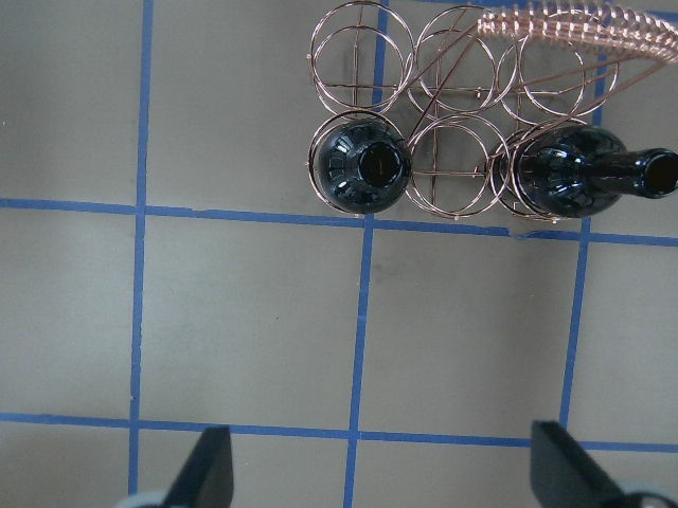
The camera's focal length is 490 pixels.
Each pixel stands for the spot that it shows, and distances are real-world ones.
The distance of the spot at column 471, row 290 from the spot at column 626, row 261 is about 17.3cm.
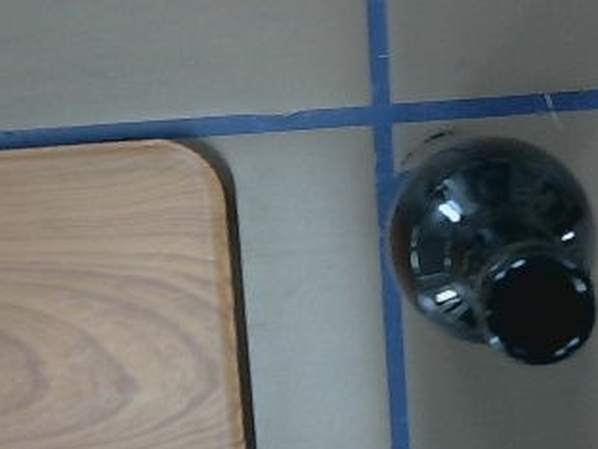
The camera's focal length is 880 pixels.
The distance of the spot at column 226, row 373 from the spot at column 503, row 171 is about 23.0cm.
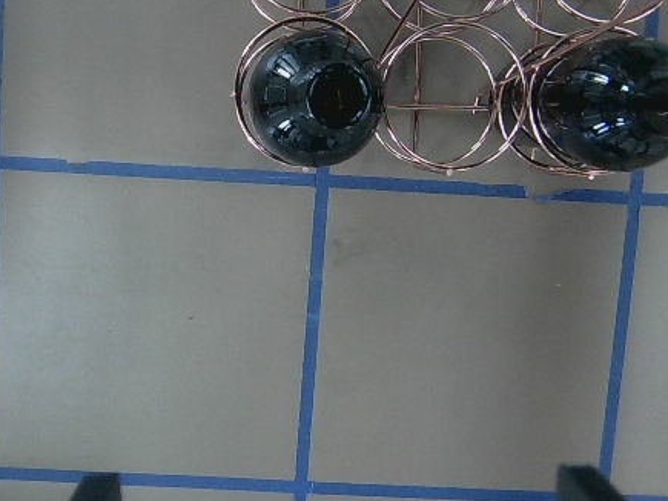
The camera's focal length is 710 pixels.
The distance of the spot at column 366, row 494 from the spot at column 218, row 222 is about 24.0cm.
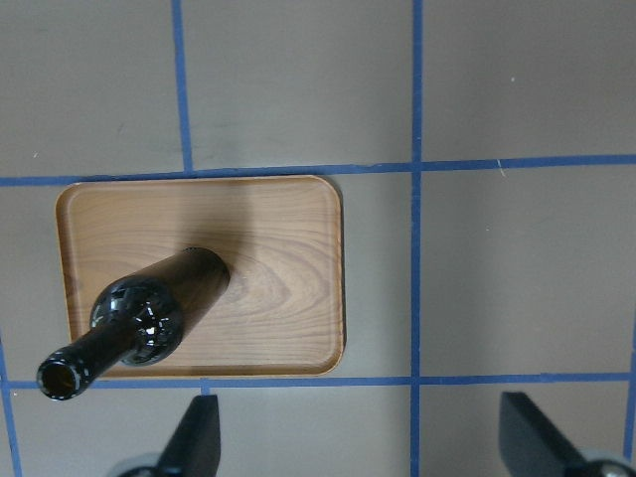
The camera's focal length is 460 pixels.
The distance of the spot at column 76, row 317 from the spot at column 9, row 410 is about 15.6cm.
